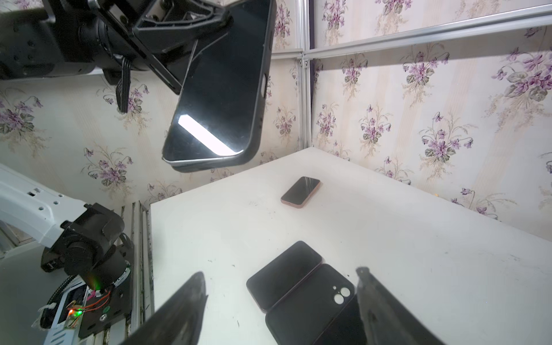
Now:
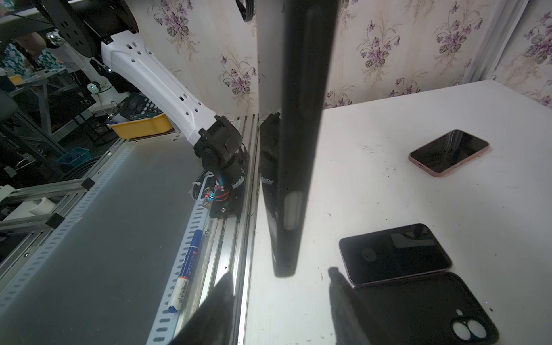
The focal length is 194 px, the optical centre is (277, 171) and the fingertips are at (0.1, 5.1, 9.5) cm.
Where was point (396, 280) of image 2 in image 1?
[293, 289]
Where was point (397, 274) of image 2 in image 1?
[293, 283]
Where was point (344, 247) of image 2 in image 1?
[251, 285]
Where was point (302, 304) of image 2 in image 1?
out of view
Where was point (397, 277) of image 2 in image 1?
[293, 286]
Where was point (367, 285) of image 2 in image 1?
[275, 306]
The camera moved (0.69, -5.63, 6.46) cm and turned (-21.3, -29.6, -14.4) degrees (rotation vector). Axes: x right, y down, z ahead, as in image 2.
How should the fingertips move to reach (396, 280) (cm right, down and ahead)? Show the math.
Same point in image 1: (293, 289)
Lens distortion: small
With the camera's turn undone = (293, 289) rotated by (21.3, 29.6, 14.4) degrees = (374, 227)
Shift in y = 227 - 280 = -53 px
Pixels from centre = 227 - 171 = 56 px
Depth = (focal length * move down - pixels from centre * move ahead) / shift = (194 * (-5.63) - 56 * 6.46) / (-53) = (-1092.22 - 361.76) / (-53) = -1453.98 / (-53) = 27.4 cm
Right of the camera: about 16.9 cm
Down from the camera: about 14.5 cm
Offset = (right, down, depth) - fingertips = (16.9, 14.5, 27.4) - (0.1, 5.1, 9.5) = (16.8, 9.4, 17.9) cm
Would closing now pinch that exact spot? no
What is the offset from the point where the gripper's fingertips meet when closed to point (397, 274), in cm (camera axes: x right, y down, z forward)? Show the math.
Same point in image 1: (293, 283)
Lens distortion: small
With the camera's turn undone = (293, 283) rotated by (21.3, 29.6, 14.4) degrees = (376, 223)
Shift in y = 223 - 274 = -51 px
Pixels from centre = 223 - 171 = 52 px
Depth = (focal length * move down - pixels from centre * move ahead) / shift = (194 * (-5.63) - 52 * 6.46) / (-51) = (-1092.22 - 335.92) / (-51) = -1428.14 / (-51) = 28.0 cm
Right of the camera: about 17.3 cm
Down from the camera: about 13.9 cm
Offset = (right, down, depth) - fingertips = (17.3, 13.9, 28.0) - (0.1, 5.1, 9.5) = (17.2, 8.8, 18.5) cm
Would closing now pinch that exact spot? no
